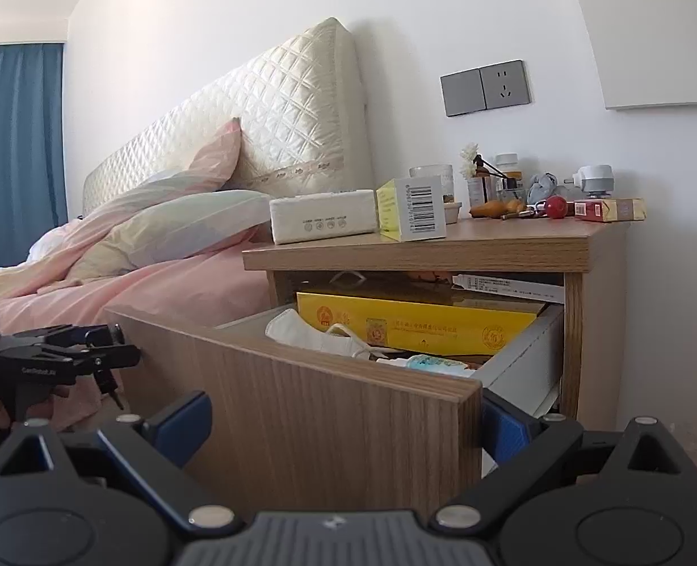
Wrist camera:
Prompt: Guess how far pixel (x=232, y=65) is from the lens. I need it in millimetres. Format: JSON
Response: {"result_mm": 1117}

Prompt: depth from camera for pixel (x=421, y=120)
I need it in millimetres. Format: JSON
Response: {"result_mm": 806}

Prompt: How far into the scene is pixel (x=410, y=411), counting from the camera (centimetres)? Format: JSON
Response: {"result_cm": 11.9}

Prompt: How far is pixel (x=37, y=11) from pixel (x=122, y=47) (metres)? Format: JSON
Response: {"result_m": 1.526}

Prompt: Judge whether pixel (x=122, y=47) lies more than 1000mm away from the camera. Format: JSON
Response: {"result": true}

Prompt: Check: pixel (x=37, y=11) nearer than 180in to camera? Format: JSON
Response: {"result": true}

